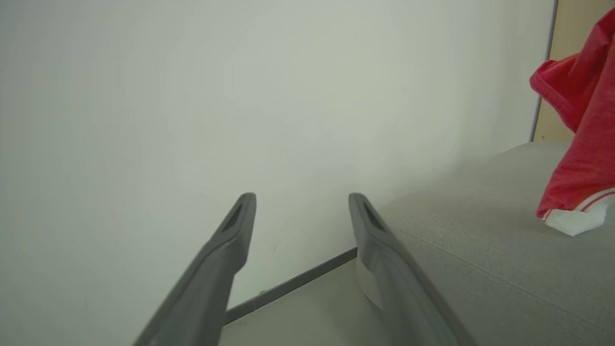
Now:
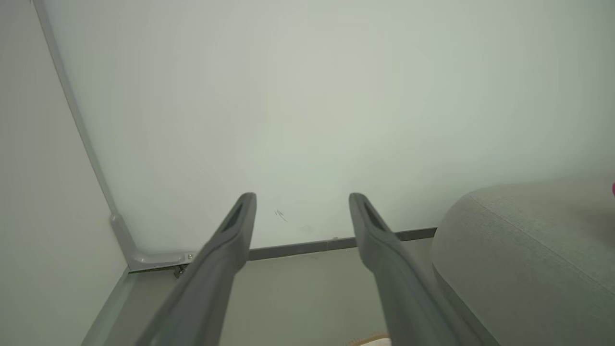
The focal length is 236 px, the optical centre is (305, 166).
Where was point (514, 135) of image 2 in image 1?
[401, 146]
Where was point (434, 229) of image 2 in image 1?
[355, 250]
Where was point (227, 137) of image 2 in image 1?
[89, 212]
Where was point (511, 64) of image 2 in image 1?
[384, 85]
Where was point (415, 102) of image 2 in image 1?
[310, 132]
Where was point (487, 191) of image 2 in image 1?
[391, 207]
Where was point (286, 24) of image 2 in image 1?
[144, 67]
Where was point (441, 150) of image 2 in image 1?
[345, 172]
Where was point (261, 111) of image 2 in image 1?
[131, 172]
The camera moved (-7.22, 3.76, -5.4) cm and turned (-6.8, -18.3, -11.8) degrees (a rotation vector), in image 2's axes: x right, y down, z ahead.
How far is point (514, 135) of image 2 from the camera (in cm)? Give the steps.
Same point in image 1: (401, 146)
Lens distortion: too large to triangulate
Depth ≈ 81.5 cm
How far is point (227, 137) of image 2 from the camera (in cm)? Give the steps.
Same point in image 1: (89, 212)
Lens distortion: too large to triangulate
Depth ≈ 66.5 cm
